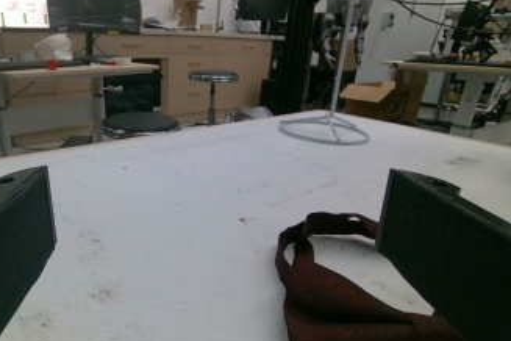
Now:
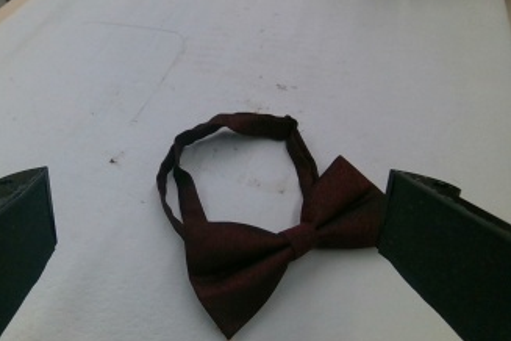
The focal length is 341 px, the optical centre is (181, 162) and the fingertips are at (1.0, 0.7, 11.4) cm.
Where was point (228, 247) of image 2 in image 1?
[336, 293]
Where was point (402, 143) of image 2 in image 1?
out of view
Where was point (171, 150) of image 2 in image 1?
[300, 224]
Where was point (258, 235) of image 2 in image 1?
[374, 298]
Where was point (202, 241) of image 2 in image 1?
[308, 276]
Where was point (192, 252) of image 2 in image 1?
[296, 286]
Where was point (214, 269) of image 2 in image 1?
[316, 311]
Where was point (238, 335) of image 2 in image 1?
out of view
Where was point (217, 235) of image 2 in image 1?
[326, 278]
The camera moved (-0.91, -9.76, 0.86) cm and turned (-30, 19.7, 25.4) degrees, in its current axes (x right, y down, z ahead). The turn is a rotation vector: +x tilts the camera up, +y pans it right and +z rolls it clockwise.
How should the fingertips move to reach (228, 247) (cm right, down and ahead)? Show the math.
Same point in image 1: (336, 293)
Lens distortion: small
Without the rotation = (336, 293) rotated by (30, -19.7, -25.4) degrees = (207, 63)
Parallax in y = 63 - 247 = -184 px
Pixels from centre = 63 - 162 = -99 px
Depth = (focal length * move down - pixels from centre * move ahead) / parallax = (341 * (-9.76) - (-99) * 0.86) / (-184) = (-3328.16 - (-85.14)) / (-184) = -3243.02 / (-184) = 17.6 cm
Right of the camera = (x - centre x) * depth / focal length = (228 - 181) * 17.6 / 341 = 2.4 cm
Down from the camera = (y - centre y) * depth / focal length = (247 - 162) * 17.6 / 341 = 4.4 cm
From the fingertips = (right, down, depth) - fingertips = (2.4, 4.4, 17.6) - (1.0, 0.7, 11.4) = (1.4, 3.7, 6.2) cm
If I closed now, would that point be between the fingertips? no
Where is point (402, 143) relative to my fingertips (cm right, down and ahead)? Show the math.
Same point in image 1: out of view, so can't triangulate
Depth ≈ 22.8 cm
Right of the camera = (x - centre x) * depth / focal length = (402 - 181) * 22.8 / 341 = 14.8 cm
Down from the camera = (y - centre y) * depth / focal length = (143 - 162) * 22.8 / 341 = -1.3 cm
From the fingertips = (right, down, depth) - fingertips = (14.8, -1.3, 22.8) - (1.0, 0.7, 11.4) = (13.8, -2.0, 11.4) cm
If I closed now, would that point be between the fingertips? no
